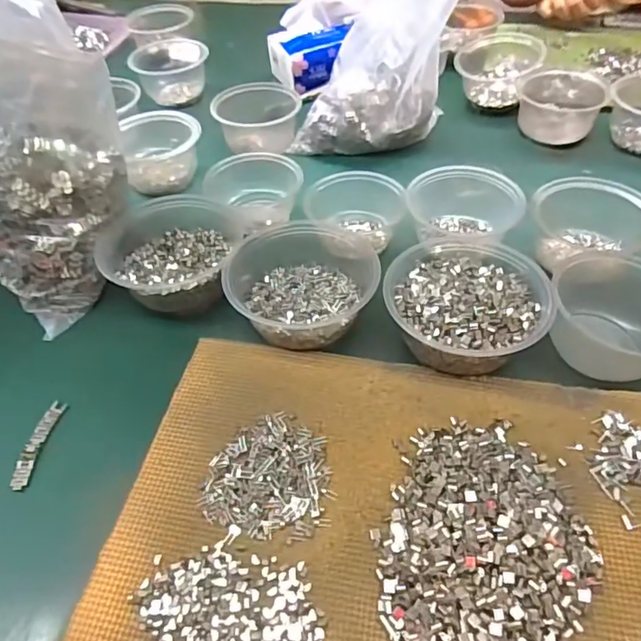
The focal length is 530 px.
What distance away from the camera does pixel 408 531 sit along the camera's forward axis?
35.1cm

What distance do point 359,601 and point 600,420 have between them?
0.750ft

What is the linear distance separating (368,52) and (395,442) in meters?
0.46

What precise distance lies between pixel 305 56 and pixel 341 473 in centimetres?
63.1

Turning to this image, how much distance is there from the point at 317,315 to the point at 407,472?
150 mm

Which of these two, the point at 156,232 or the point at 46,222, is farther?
the point at 156,232

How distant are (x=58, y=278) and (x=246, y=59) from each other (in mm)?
654

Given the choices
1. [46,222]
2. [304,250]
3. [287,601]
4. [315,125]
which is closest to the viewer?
[287,601]

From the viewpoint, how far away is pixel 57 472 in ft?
1.55

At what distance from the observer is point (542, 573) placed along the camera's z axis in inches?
12.81

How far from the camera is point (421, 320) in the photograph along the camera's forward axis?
43.2cm

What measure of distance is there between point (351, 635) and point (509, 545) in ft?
0.37

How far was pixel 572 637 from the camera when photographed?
314 mm

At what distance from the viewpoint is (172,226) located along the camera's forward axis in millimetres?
560

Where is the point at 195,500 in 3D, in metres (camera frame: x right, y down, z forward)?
(-0.089, 0.128, 0.380)

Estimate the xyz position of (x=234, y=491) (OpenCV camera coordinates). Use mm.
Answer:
(-61, 122, 381)

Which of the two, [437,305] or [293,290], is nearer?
[437,305]

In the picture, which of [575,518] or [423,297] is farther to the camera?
[423,297]

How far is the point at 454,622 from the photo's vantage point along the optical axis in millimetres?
315

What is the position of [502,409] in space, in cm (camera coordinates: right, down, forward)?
(14.6, 7.1, 42.6)

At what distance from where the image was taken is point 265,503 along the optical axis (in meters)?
0.37

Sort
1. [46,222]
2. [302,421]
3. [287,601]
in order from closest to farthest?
[287,601], [302,421], [46,222]

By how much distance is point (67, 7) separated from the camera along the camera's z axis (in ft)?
3.48
